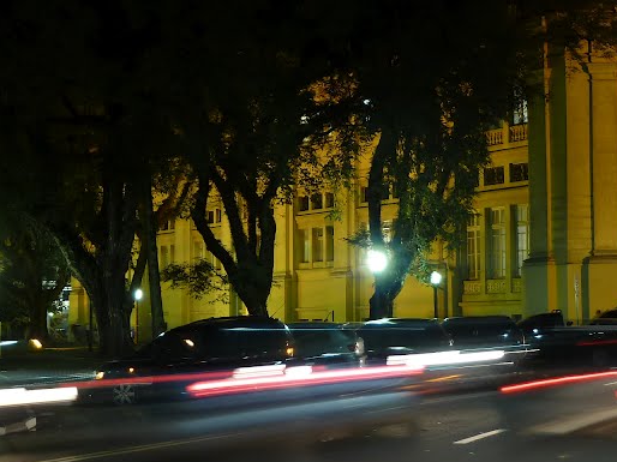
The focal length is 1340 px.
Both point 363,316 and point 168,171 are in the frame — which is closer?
point 168,171

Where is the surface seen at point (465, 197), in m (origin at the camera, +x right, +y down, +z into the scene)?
(4.90, -1.05, 41.69)

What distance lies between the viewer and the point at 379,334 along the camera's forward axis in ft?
110

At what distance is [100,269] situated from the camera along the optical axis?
40864 mm

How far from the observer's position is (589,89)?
2188 inches

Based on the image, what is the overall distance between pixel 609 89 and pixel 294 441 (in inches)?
1622

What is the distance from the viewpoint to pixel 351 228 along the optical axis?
2652 inches

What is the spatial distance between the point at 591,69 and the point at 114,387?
1384 inches

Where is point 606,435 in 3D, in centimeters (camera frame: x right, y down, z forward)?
(394, 270, 1752)

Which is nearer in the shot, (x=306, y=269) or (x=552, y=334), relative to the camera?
(x=552, y=334)

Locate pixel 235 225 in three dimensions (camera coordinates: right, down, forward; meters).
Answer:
(-2.11, -0.18, 39.24)

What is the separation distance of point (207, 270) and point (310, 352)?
25.0m

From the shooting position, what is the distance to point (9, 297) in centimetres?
6791

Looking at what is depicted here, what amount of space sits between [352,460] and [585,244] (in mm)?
41784

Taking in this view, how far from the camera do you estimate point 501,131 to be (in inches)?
2408

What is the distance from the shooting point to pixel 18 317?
70566 millimetres

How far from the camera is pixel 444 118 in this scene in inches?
1554

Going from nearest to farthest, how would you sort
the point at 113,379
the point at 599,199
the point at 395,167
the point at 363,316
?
1. the point at 113,379
2. the point at 395,167
3. the point at 599,199
4. the point at 363,316

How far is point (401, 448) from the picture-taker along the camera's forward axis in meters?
16.1

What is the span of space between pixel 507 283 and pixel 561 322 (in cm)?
1601

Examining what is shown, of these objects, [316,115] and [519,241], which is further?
[519,241]

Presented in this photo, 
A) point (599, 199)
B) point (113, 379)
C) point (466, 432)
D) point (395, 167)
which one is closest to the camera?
point (466, 432)

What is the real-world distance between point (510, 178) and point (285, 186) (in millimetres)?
25690
